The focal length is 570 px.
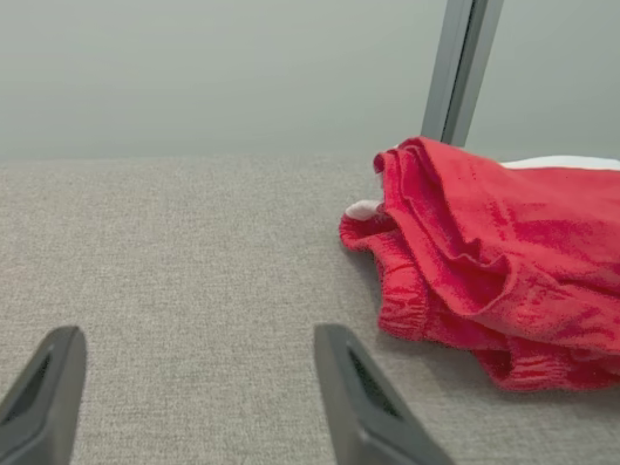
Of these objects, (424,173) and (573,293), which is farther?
(424,173)

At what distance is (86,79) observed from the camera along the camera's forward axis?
2.160ft

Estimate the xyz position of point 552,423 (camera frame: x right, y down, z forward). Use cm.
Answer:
(8.7, 7.0, 21.6)

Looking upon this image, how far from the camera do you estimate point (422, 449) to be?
0.076m

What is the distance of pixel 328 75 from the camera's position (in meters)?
0.713

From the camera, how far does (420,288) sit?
8.88 inches

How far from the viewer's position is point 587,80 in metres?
0.789

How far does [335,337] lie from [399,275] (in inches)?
5.17

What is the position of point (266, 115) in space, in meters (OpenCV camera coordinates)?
(-0.054, -0.142, 0.723)

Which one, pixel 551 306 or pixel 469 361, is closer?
pixel 551 306

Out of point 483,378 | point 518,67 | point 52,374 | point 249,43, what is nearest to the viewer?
point 52,374

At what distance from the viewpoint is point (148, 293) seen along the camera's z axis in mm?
263

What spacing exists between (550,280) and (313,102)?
1.832ft

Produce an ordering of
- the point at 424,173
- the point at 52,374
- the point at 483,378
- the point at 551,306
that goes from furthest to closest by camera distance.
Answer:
the point at 424,173 → the point at 483,378 → the point at 551,306 → the point at 52,374

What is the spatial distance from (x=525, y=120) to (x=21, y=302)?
2.328 feet

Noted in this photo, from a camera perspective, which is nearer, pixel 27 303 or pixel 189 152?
pixel 27 303

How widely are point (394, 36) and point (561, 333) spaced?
56.5cm

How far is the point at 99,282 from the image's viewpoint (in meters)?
0.267

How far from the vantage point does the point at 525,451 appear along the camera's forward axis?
0.204 m

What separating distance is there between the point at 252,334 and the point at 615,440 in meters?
0.139

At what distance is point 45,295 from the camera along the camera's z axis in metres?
0.256

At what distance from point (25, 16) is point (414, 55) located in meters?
0.443

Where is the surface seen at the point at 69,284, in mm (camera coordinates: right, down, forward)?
(-117, 24, 266)
